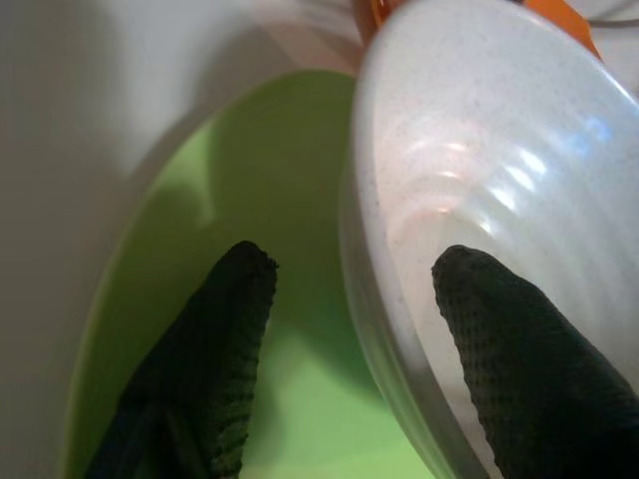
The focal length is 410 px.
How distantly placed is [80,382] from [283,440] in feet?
0.164

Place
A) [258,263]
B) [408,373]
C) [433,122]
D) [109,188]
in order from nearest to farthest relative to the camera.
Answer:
[408,373] → [258,263] → [109,188] → [433,122]

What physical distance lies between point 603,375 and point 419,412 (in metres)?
0.028

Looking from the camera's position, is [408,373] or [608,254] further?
[608,254]

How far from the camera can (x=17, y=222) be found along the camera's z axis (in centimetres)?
9.5

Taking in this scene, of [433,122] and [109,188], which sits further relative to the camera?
[433,122]

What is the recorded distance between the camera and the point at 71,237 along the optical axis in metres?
0.099

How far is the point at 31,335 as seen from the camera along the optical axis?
0.086 meters

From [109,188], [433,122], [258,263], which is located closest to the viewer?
[258,263]

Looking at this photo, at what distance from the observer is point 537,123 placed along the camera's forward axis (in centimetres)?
15.4

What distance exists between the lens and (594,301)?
6.32 inches

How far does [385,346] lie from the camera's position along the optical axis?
0.069m

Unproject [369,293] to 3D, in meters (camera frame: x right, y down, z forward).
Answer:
(0.008, 0.009, 0.071)

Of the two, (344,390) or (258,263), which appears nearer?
(258,263)

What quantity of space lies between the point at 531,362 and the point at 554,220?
122 mm

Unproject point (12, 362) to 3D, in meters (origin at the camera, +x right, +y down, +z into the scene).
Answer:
(-0.064, 0.025, 0.083)

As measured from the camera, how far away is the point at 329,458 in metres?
0.108

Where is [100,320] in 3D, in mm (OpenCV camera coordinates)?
(-51, 18, 91)

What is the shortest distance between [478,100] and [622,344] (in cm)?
10.8

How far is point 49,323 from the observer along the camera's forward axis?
8.8cm

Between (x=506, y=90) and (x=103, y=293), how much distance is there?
145 mm

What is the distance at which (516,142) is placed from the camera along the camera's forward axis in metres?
0.157

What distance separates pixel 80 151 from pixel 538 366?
4.75 inches
